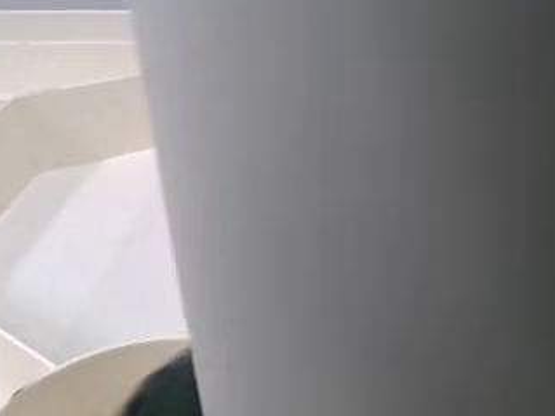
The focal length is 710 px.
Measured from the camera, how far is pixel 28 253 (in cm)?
26.0

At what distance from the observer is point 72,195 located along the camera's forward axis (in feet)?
0.998

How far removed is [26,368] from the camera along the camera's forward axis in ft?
0.551

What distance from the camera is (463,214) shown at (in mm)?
45

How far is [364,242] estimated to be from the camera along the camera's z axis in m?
0.048

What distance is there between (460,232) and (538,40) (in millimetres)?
13

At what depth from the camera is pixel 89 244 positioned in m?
0.267

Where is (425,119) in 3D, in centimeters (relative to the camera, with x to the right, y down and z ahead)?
(0.9, -0.5, 4.3)

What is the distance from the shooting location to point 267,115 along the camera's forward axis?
4.7cm

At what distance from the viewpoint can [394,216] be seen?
0.046 metres

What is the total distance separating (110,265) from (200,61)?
0.693 ft

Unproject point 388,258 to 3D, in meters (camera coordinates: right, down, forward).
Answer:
(0.008, 0.003, 0.048)

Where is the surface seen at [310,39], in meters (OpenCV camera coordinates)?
(0.002, -0.010, 0.044)

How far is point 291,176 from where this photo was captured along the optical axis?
0.048 m
